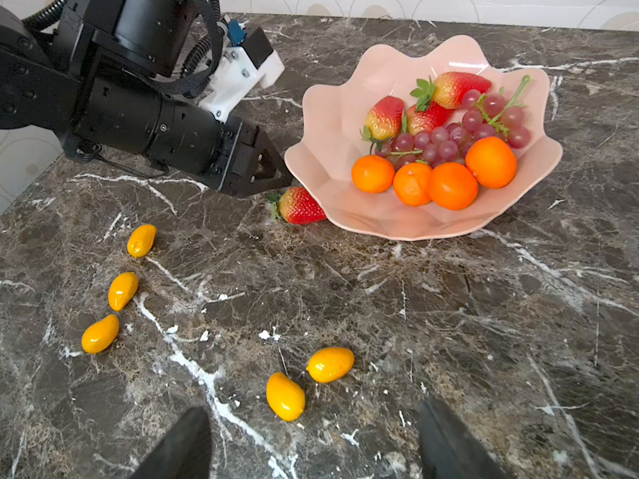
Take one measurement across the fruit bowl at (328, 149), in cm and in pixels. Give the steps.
Real span ≈ 24.0 cm
Edges: (285, 154), (543, 127)
Span in pixels = √((543 − 285)² + (154 − 127)²) = 259 px
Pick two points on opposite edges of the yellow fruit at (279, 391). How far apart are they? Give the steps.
Real span ≈ 3.5 cm
Edges: (268, 380), (301, 413)
Span in pixels = √((301 − 268)² + (413 − 380)²) = 47 px
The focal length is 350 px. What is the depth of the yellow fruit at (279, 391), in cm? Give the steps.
Distance from the camera = focal length × real span ÷ span in pixels = 350 × 3.5 ÷ 47 = 26.1 cm
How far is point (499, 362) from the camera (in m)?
0.275
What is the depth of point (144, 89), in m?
0.268
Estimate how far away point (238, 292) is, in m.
0.366
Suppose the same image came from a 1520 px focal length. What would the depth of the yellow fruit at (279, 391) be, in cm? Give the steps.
Distance from the camera = focal length × real span ÷ span in pixels = 1520 × 3.5 ÷ 47 = 113.2 cm
